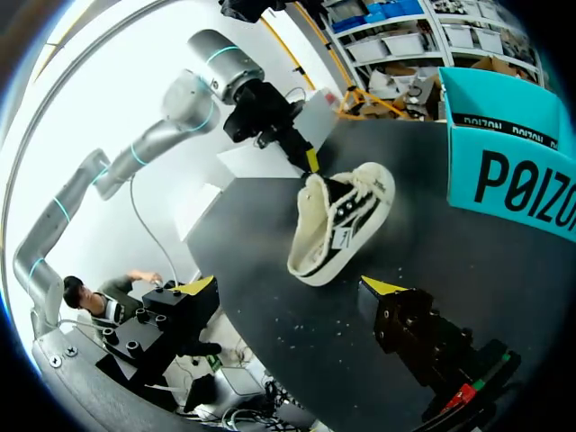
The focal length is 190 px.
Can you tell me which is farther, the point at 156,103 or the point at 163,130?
the point at 156,103

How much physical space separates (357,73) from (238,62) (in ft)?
7.79

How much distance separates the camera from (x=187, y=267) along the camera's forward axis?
1.58 metres

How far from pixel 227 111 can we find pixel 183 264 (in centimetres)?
146.5

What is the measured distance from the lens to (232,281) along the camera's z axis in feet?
1.42

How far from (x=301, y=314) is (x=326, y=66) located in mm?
2366

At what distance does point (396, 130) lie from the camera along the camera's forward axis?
1.388 feet

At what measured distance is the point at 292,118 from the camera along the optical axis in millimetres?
281

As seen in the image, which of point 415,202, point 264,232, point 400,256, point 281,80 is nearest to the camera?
point 400,256

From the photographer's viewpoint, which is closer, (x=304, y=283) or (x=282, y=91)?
(x=304, y=283)

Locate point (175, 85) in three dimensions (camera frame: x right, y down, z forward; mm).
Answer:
(-208, -236, 244)

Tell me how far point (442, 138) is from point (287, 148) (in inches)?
14.69

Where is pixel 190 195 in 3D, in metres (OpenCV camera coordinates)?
(-0.849, -0.158, 1.478)

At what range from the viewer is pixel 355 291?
10.41 inches

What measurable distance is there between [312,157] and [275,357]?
0.34 metres

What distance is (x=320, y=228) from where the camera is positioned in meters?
0.33

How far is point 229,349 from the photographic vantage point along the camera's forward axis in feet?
3.58

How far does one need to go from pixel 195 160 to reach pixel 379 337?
1.68 meters

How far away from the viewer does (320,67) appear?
5.701 ft

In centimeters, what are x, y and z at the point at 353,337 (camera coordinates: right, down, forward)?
(9.2, 17.6, 22.0)

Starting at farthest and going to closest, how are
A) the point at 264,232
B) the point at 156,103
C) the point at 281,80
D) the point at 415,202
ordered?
the point at 281,80
the point at 156,103
the point at 264,232
the point at 415,202

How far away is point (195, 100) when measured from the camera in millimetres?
269

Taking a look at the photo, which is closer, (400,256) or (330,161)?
(400,256)
